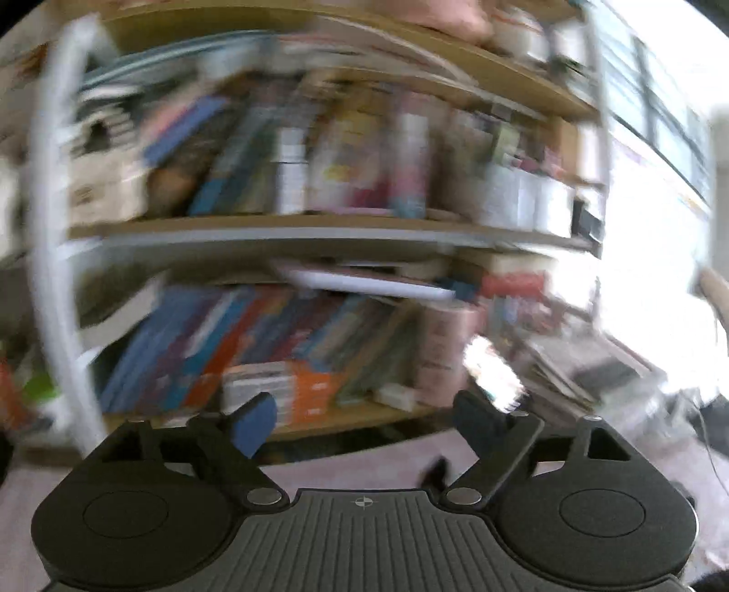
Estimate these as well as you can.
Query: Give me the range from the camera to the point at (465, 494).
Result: 5.8 centimetres
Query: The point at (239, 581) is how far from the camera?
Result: 3.6 centimetres
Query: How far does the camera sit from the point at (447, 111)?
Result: 38.7 centimetres
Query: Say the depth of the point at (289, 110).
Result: 33.8 centimetres
